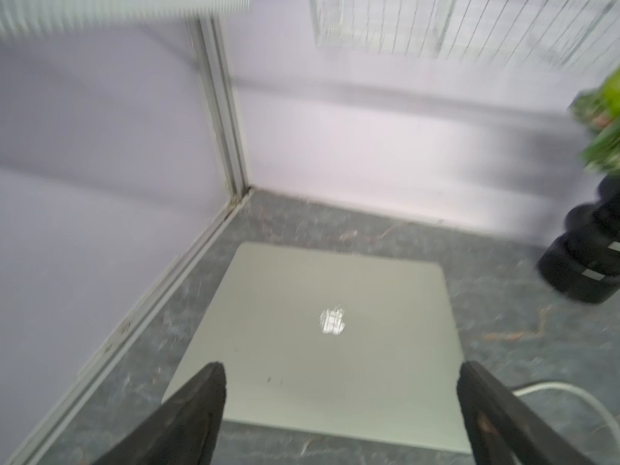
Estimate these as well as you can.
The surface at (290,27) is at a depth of 39 centimeters.
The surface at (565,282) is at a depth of 34 centimeters.
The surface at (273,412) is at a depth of 26 centimeters.
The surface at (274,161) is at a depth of 53 centimeters.
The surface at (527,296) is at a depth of 35 centimeters.
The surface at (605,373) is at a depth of 27 centimeters.
